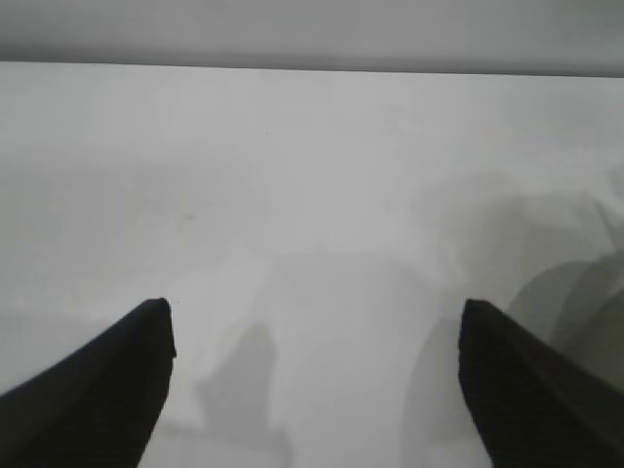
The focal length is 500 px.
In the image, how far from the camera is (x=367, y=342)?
10.99 inches

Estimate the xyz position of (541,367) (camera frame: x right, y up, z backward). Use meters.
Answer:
(0.039, -0.026, -0.089)

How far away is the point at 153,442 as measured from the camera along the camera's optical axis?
3.86 inches

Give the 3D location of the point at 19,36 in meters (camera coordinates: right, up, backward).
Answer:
(-0.156, 0.095, -0.261)

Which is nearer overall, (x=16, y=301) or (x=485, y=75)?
(x=16, y=301)

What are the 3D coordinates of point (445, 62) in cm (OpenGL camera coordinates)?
(9.8, 12.4, -39.7)

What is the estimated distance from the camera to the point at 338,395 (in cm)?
26.1

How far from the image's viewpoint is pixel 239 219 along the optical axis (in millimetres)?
275

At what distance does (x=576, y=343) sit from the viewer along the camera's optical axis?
34.0cm

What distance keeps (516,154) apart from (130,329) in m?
0.352

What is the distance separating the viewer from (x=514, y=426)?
0.277ft

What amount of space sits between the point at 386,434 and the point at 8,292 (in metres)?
0.193

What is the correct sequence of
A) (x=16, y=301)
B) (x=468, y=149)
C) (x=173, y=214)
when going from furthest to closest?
(x=468, y=149) → (x=173, y=214) → (x=16, y=301)

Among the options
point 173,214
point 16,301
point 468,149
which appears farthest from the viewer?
point 468,149

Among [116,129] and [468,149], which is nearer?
[116,129]

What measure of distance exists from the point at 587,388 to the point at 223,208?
0.217 metres

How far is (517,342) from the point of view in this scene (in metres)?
0.097

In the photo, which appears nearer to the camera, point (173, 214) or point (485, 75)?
point (173, 214)

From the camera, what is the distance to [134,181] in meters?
0.260

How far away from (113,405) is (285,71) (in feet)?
0.931

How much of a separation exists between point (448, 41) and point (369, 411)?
26.5 centimetres

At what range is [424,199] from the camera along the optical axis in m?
0.335

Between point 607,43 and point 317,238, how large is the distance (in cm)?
33.0
